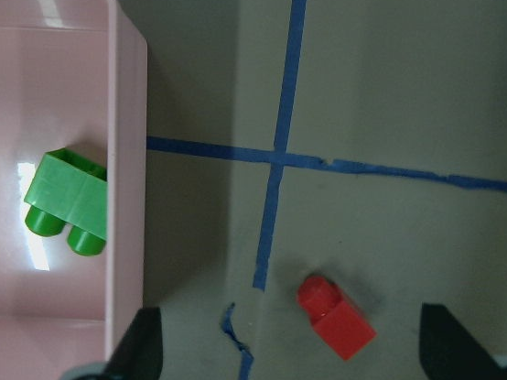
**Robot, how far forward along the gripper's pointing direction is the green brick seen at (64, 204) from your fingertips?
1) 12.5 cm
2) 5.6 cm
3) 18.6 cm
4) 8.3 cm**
1

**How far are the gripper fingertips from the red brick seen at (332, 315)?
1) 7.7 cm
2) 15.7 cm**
2

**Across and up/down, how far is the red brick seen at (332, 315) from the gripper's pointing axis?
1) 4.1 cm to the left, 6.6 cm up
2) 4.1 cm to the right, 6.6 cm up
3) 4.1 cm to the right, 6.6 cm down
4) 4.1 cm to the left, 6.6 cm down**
3

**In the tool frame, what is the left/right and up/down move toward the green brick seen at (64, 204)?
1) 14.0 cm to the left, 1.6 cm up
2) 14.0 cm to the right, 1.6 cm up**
1

